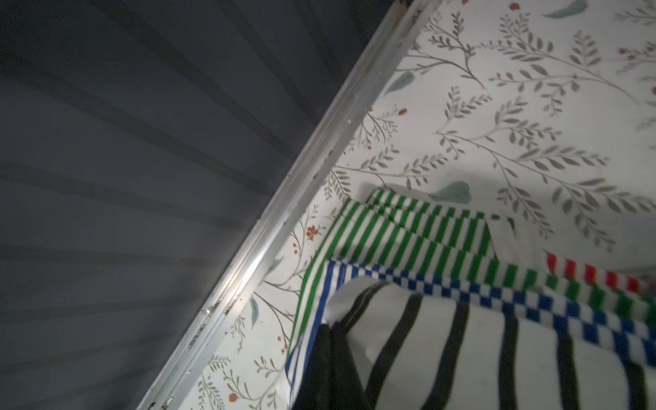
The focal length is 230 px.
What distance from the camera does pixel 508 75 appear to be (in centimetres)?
19.7

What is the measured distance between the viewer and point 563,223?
0.16 m

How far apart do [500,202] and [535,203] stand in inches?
0.82

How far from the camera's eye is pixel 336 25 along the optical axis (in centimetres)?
27.0

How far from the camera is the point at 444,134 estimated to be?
207 millimetres

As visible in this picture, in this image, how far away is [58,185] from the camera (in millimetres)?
163

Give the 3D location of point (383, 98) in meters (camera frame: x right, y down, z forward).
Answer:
(0.057, -0.102, 0.239)

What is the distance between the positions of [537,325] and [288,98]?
0.27 m

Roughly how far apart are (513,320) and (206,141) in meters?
0.26

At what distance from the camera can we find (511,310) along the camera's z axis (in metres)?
0.12

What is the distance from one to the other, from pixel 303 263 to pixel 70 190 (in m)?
0.19

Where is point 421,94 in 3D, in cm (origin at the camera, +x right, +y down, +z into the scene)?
(8.9, -9.9, 22.4)

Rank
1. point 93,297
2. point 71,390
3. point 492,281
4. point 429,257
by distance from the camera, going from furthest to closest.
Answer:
point 71,390, point 93,297, point 429,257, point 492,281

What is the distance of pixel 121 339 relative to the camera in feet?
0.86

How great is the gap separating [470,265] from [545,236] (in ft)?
0.20

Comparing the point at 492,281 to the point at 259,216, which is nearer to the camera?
the point at 492,281

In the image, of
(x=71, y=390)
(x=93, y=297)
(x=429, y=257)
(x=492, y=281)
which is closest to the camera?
(x=492, y=281)

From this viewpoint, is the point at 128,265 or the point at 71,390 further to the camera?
the point at 71,390

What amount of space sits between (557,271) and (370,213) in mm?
123

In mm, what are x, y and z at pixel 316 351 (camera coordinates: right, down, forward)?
(-4, 45, 78)

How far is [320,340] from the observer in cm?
8.3

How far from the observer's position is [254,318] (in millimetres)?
242

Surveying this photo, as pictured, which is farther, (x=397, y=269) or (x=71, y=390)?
(x=71, y=390)
